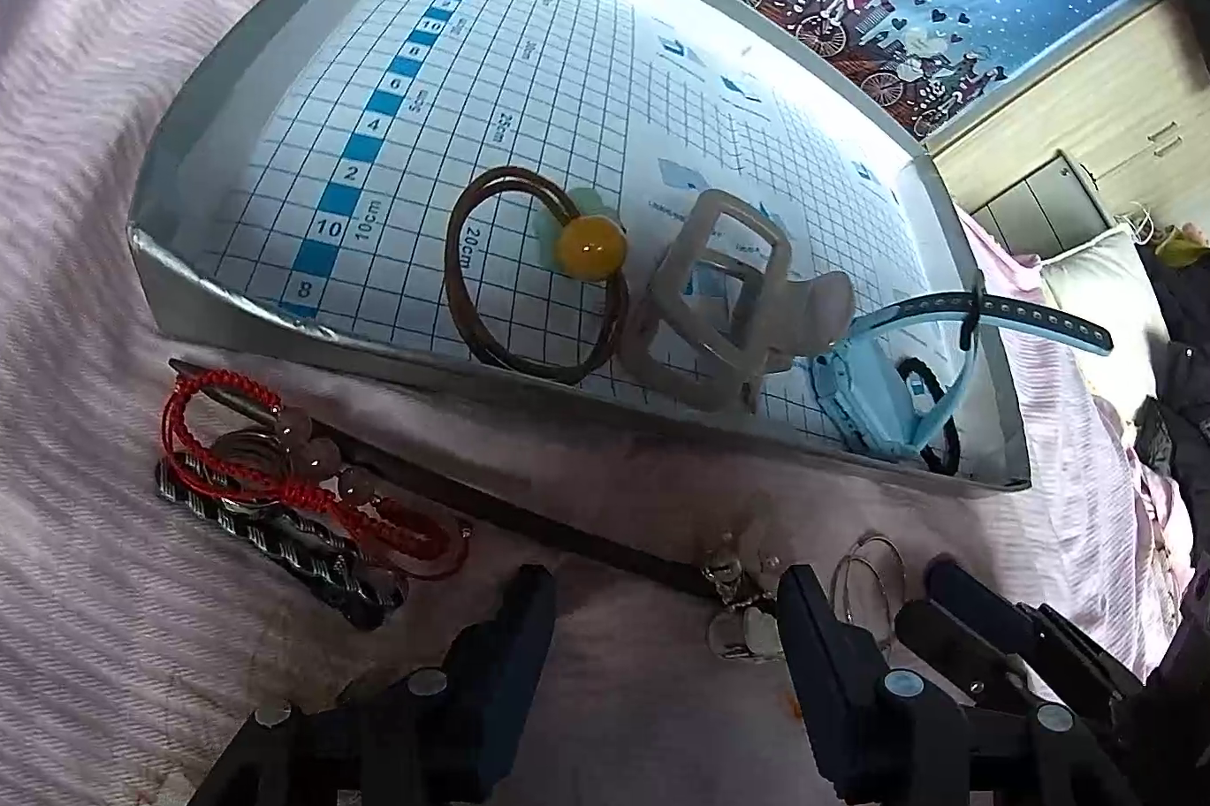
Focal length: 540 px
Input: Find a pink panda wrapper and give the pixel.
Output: Not found
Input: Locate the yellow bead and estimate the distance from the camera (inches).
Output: (590, 246), 5 inches
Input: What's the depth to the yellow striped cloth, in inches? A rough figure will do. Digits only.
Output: Not found
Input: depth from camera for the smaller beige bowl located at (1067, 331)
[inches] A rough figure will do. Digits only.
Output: No smaller beige bowl in this image
